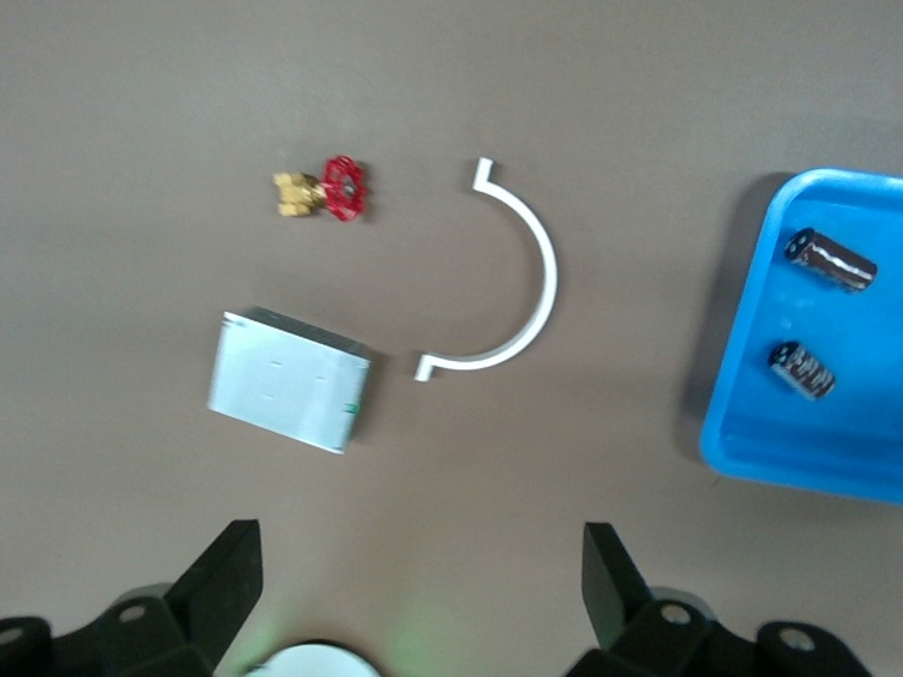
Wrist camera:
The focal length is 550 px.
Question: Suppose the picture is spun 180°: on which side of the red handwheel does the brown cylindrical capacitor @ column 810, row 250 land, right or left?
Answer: left

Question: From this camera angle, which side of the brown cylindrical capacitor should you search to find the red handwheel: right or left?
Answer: left

